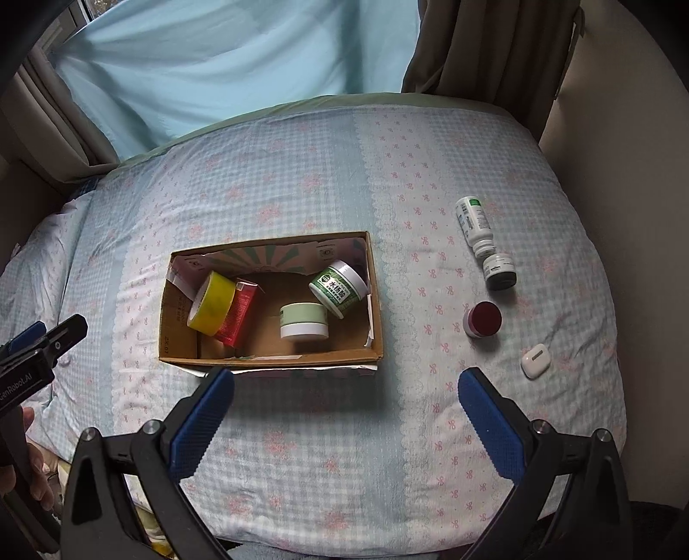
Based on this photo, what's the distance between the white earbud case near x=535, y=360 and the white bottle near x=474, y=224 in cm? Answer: roughly 24.4 centimetres
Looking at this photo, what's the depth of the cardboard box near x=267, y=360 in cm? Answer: That's 30.5 centimetres.
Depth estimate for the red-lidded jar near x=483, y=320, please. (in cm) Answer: Close to 34.6 centimetres.
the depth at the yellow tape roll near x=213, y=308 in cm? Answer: I'd estimate 33.9 centimetres.
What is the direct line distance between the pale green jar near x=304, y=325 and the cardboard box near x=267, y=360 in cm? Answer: About 6.6 centimetres apart.
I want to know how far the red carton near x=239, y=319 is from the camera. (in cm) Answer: Estimated at 36.9 centimetres.
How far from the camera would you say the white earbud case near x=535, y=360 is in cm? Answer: Somewhere near 33.3 centimetres.
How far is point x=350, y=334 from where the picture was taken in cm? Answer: Around 38.8 centimetres.
